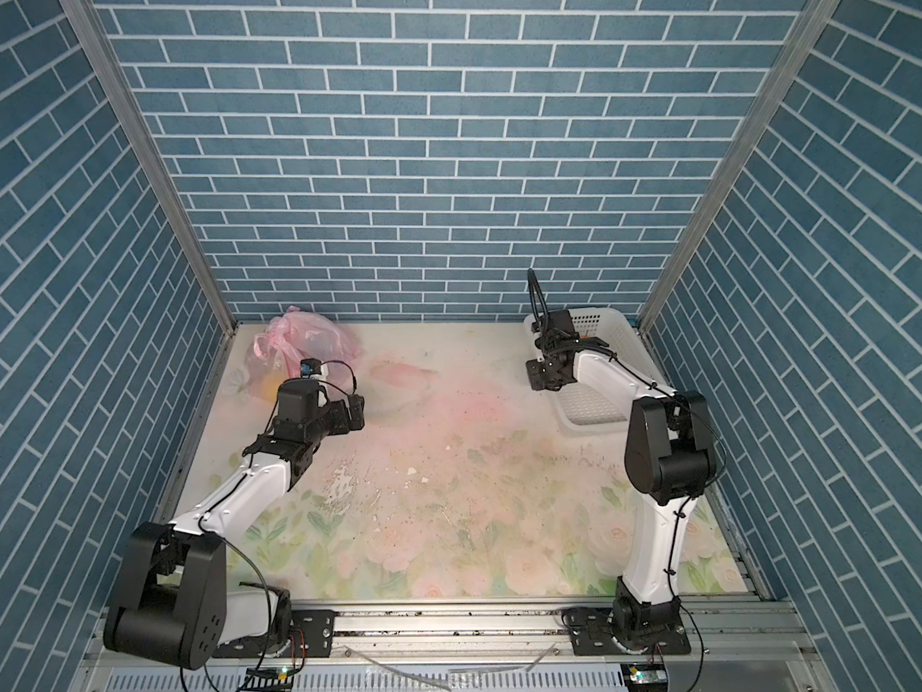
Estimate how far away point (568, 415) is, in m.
0.940
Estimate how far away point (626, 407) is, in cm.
62.1
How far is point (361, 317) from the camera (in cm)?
127.6
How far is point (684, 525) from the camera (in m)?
0.600
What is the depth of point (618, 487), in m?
0.940
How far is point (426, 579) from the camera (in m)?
0.815
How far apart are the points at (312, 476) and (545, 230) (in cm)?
78.7
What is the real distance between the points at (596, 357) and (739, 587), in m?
0.537
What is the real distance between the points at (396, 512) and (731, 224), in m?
0.945
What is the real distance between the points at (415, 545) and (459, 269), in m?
0.673
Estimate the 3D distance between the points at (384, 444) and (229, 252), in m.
0.619
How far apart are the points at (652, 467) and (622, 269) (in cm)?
73.5
